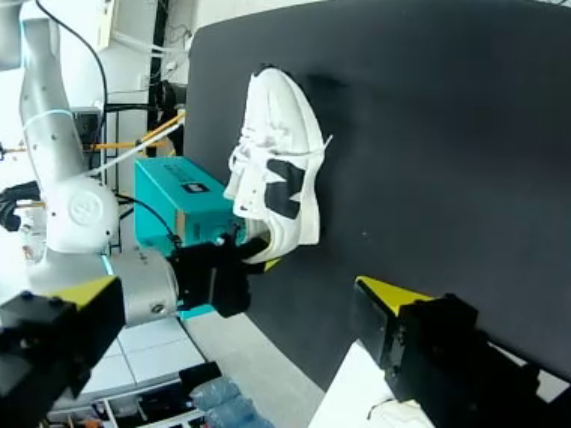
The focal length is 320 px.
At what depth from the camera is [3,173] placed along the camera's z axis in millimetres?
2243

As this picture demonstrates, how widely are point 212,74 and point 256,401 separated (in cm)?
255.7

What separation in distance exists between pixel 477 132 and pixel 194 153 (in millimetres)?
756

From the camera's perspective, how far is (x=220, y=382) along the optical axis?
98.51 inches

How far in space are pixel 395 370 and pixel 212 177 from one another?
0.774 m

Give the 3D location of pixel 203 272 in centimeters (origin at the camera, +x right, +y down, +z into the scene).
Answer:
(-10.5, 7.9, 40.2)

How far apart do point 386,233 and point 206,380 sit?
2.905 meters

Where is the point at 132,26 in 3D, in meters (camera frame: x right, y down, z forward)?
(-1.532, -1.927, 2.565)

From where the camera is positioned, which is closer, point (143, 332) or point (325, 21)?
point (325, 21)

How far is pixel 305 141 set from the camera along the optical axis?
40.1cm

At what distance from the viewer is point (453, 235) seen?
36.3 cm

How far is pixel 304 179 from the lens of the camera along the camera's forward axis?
1.428 ft

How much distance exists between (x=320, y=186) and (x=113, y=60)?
309.8 cm

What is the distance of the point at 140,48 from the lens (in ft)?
8.925

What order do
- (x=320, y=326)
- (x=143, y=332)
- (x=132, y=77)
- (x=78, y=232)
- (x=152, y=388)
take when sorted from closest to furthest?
1. (x=78, y=232)
2. (x=320, y=326)
3. (x=152, y=388)
4. (x=132, y=77)
5. (x=143, y=332)

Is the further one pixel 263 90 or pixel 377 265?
pixel 377 265

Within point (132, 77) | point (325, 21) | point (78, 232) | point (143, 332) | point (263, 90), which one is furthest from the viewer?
point (143, 332)

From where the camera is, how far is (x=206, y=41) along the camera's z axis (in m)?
0.747

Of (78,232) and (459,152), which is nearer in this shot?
(78,232)

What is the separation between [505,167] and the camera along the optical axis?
29.6cm

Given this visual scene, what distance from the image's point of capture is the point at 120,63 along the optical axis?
8.686 feet

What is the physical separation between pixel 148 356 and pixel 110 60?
3085 mm

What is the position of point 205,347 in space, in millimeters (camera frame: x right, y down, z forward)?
(-769, 1400, 2987)
